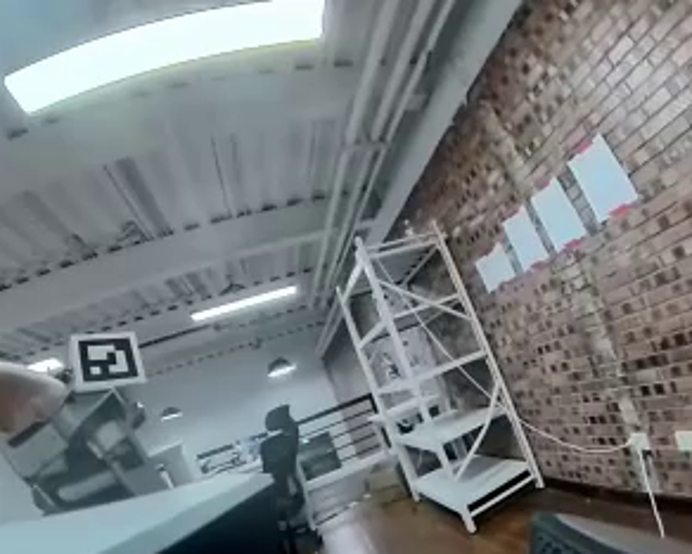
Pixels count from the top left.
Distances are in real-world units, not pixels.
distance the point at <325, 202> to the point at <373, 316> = 1.57 m
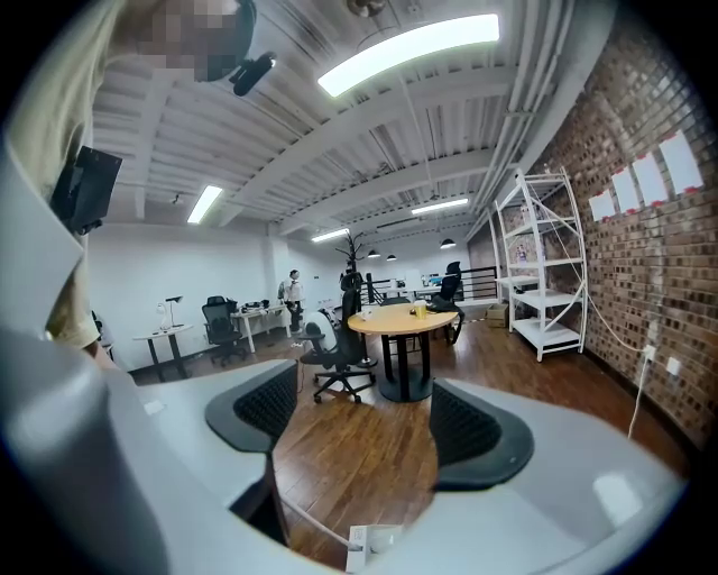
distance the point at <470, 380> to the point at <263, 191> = 3.57 m
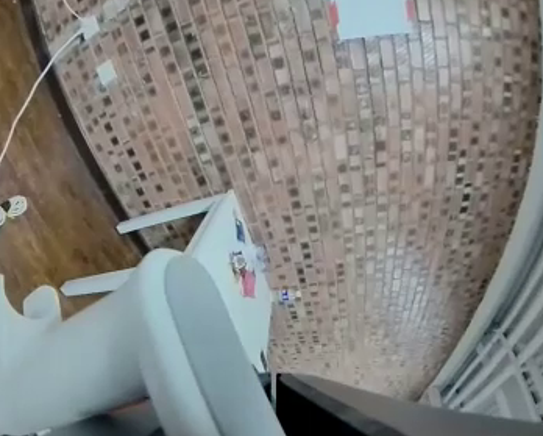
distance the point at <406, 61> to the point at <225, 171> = 0.90 m
